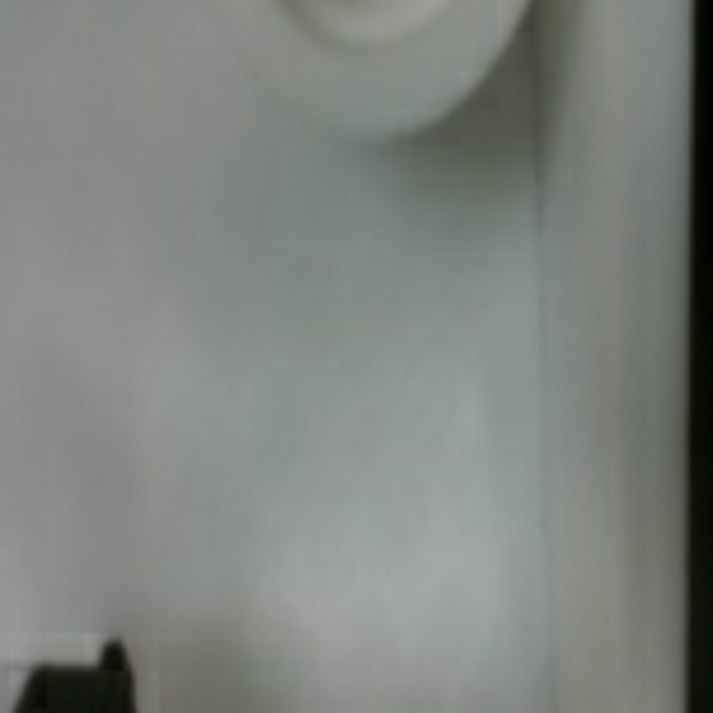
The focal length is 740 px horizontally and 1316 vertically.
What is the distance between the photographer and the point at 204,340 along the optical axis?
93 millimetres

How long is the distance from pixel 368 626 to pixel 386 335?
0.02m

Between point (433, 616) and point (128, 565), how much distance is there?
0.04 m

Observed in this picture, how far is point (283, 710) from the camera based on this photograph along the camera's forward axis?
102 mm

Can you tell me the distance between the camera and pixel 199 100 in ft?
0.29

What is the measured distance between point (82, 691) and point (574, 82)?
0.222ft

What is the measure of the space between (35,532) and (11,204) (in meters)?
0.02

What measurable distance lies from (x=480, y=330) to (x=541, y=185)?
0.01 metres

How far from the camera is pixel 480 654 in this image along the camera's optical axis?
0.10m

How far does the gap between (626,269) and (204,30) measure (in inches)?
2.15

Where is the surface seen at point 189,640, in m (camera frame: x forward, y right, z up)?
(0.100, -0.022, -0.021)

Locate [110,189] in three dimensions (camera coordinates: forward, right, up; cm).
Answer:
(8.9, -2.9, 1.1)

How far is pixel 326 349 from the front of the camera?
0.09 metres

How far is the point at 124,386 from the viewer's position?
9.3 centimetres

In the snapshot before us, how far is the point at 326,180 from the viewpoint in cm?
9.0

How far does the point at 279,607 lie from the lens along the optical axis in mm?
100

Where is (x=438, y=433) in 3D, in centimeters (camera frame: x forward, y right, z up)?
(9.7, 1.1, -0.6)

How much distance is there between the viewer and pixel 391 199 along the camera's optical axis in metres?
0.09
